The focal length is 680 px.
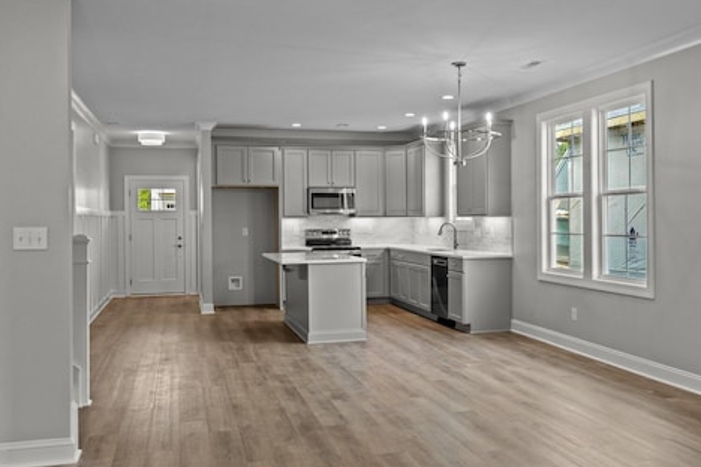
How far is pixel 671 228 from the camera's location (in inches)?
196

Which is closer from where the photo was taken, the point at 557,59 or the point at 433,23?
the point at 433,23

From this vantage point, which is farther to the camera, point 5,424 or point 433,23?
point 433,23

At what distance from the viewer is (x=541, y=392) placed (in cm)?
485

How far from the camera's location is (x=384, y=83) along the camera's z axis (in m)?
6.44

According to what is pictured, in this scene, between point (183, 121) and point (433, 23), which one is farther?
point (183, 121)

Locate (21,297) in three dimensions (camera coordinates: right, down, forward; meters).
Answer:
(-1.71, 0.33, 3.60)

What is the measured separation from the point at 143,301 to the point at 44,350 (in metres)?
7.14

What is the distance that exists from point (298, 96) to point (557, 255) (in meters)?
3.14

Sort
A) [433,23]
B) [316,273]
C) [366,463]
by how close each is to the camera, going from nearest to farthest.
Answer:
[366,463] < [433,23] < [316,273]

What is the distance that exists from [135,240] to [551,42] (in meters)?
8.19

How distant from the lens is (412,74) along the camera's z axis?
6.01m

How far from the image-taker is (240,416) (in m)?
4.44

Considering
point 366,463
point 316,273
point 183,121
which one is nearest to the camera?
point 366,463

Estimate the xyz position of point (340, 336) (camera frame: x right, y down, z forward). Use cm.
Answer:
(-10, 105, 697)

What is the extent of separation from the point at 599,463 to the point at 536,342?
3.30 m

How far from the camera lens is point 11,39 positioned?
3.55 metres

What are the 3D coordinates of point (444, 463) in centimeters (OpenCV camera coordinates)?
(49, 119, 354)

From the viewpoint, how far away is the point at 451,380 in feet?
17.3

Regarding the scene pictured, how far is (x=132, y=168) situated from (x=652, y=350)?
8657mm

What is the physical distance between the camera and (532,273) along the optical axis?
6.95 m

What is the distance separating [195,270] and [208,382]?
20.9 feet

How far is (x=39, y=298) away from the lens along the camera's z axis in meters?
3.62
